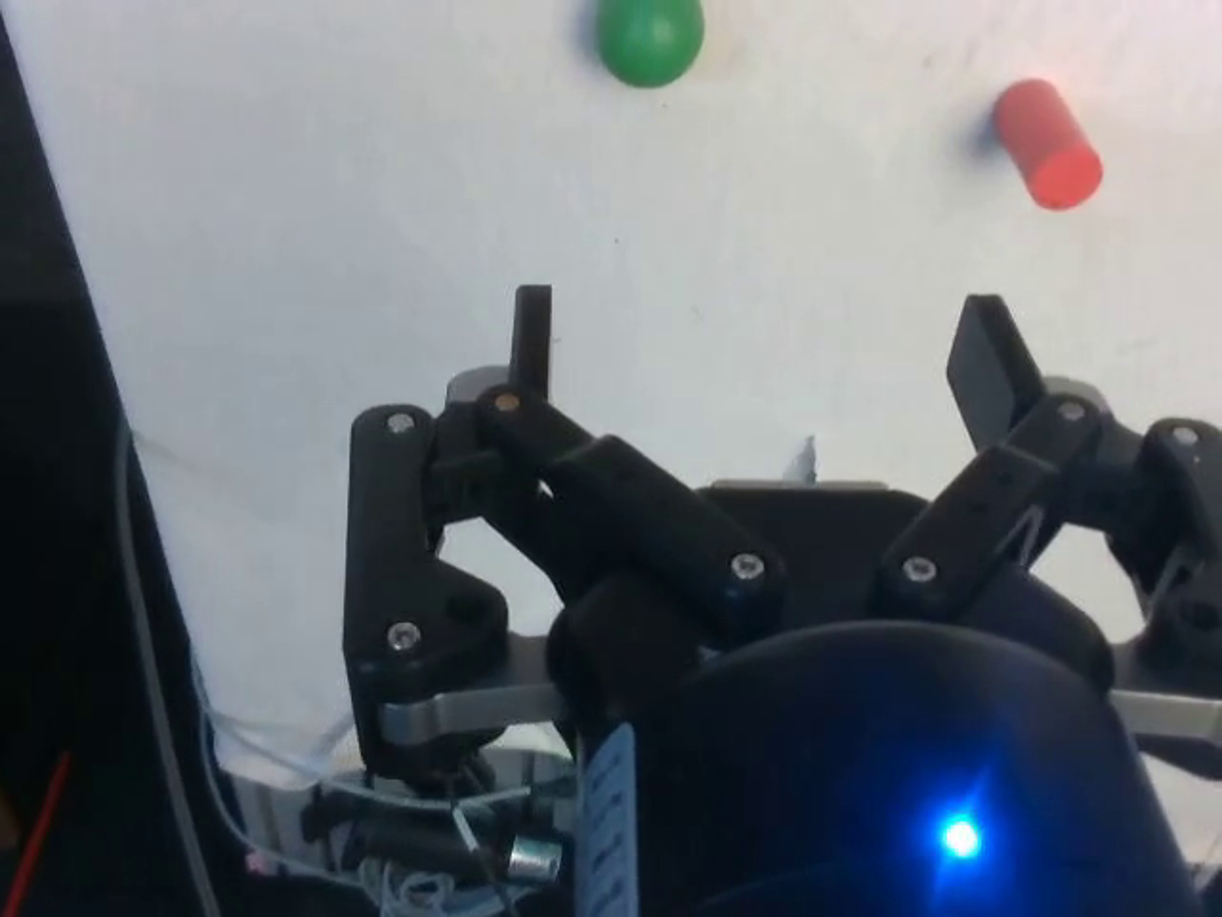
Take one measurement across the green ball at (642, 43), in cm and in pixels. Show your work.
Physical size ≈ 4.0 cm
Edge pixels: (598, 43), (701, 43)
Size in the image = 701 − 598 = 103 px
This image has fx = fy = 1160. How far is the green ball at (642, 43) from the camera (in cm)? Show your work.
Depth = focal length × physical size ÷ size in the image = 1160 × 4.0 ÷ 103 = 45.0 cm
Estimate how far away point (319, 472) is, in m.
0.662
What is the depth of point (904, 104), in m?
0.507
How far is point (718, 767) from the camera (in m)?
0.111
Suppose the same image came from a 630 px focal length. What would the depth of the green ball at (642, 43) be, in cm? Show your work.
Depth = focal length × physical size ÷ size in the image = 630 × 4.0 ÷ 103 = 24.5 cm
